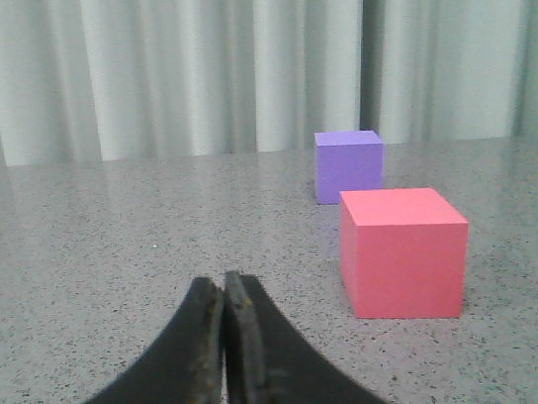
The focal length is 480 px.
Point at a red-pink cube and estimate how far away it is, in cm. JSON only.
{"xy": [403, 235], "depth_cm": 27.2}
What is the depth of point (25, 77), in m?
0.69
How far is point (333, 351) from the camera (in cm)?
26.5
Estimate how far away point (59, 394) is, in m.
0.25
